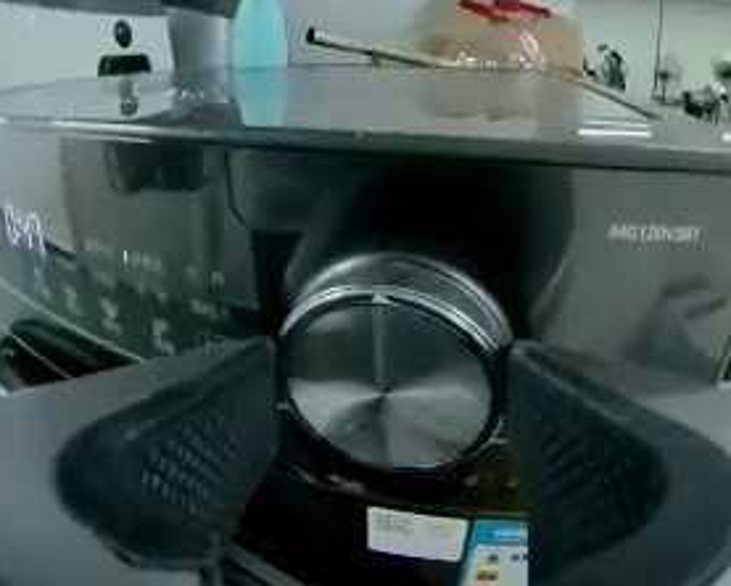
What is the depth value of pixel x=389, y=391?
11.4 centimeters
How far off is pixel x=399, y=399 from whoever took this picture?
10.9 centimeters
ok so pixel x=476, y=138 and pixel x=135, y=252, which one is further away from the camera in this shot
pixel x=135, y=252
pixel x=341, y=217 vs pixel x=228, y=378, which is further away
pixel x=341, y=217
What distance separates pixel x=389, y=391 from pixel x=603, y=344?
6.2 centimeters
